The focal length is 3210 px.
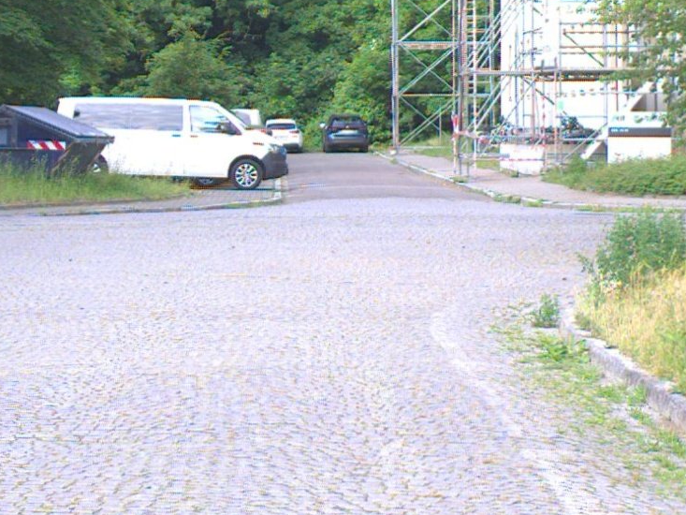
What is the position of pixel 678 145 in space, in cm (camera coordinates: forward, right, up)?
(6344, 663, 220)

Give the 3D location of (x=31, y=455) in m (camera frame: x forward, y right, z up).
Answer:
(14.78, -1.44, -0.91)

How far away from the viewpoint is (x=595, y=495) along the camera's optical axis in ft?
43.7

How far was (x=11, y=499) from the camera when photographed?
42.0 ft

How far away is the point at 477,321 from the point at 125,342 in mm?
3444

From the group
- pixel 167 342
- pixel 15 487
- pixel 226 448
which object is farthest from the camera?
pixel 167 342

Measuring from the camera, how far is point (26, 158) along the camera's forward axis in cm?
5602

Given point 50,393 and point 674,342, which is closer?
point 50,393

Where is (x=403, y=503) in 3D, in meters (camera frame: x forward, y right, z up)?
(12.99, 0.24, -0.99)

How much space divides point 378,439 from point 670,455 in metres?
1.43

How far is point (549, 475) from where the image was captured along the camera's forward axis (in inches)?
554

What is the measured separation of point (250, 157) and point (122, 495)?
56.9m

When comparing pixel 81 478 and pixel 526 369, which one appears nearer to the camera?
pixel 81 478

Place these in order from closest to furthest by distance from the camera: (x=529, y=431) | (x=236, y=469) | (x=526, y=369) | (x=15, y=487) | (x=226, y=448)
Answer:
(x=15, y=487)
(x=236, y=469)
(x=226, y=448)
(x=529, y=431)
(x=526, y=369)

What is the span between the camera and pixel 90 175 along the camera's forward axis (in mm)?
55982

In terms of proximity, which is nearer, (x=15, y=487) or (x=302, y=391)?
(x=15, y=487)

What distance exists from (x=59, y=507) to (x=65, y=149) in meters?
43.8

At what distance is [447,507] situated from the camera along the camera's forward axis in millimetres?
12951

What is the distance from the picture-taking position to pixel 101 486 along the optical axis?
43.5 ft

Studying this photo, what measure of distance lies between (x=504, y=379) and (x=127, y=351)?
328 centimetres

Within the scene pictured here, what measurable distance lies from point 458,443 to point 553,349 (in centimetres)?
680

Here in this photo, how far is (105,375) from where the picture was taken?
19.2 meters

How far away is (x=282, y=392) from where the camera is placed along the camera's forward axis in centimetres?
1794
